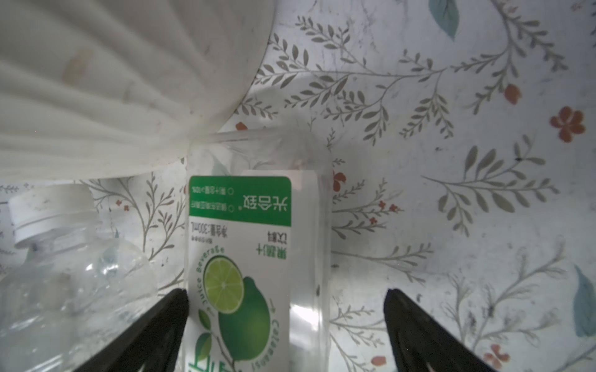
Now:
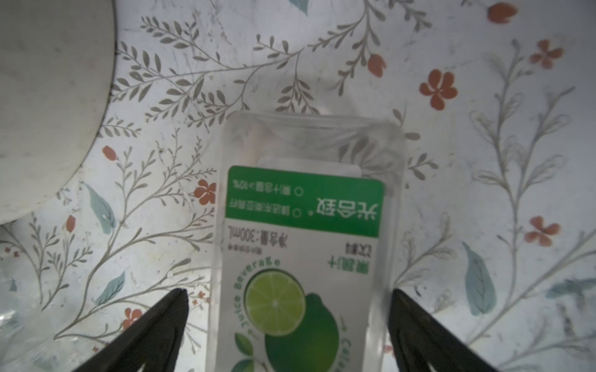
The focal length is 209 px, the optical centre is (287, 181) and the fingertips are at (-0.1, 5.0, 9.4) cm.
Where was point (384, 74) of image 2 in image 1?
[518, 103]
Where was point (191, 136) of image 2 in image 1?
[325, 127]
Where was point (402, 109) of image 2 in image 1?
[531, 136]
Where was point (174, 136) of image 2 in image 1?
[309, 124]
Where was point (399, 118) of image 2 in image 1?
[528, 143]
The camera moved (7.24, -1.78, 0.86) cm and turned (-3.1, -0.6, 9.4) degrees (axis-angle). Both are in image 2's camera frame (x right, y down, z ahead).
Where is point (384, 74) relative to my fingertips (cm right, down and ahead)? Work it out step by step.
Same point in image 1: (518, 103)
Lens distortion: small
Corrected for the turn = (518, 103) rotated by (3.1, 0.6, -9.4) degrees = (512, 50)
Disparity in x = 512 - 384 = 128 px
Pixels from centre = 512 - 287 = 225 px
Depth = (focal length * move right - pixels from centre * move ahead) / disparity = (209 * 7.24 - 225 * 0.86) / 128 = (1513.16 - 193.5) / 128 = 1319.66 / 128 = 10.3 cm
Right of the camera ≈ 4.8 cm
Down from the camera ≈ -4.9 cm
Offset = (right, down, depth) - fingertips = (4.8, -4.9, 10.3) - (-0.1, 5.0, 9.4) = (4.9, -9.9, 0.9) cm
Between the fingers? no
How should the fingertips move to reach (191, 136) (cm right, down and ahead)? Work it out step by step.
Same point in image 1: (325, 127)
Lens distortion: small
Corrected for the turn = (325, 127) rotated by (3.1, 0.6, -9.4) degrees = (317, 109)
Disparity in x = 317 - 191 = 126 px
Pixels from centre = 317 - 287 = 30 px
Depth = (focal length * move right - pixels from centre * move ahead) / disparity = (209 * 7.24 - 30 * 0.86) / 126 = (1513.16 - 25.8) / 126 = 1487.36 / 126 = 11.8 cm
Right of the camera ≈ -5.4 cm
Down from the camera ≈ -2.3 cm
Offset = (right, down, depth) - fingertips = (-5.4, -2.3, 11.8) - (-0.1, 5.0, 9.4) = (-5.3, -7.3, 2.4) cm
Between the fingers? no
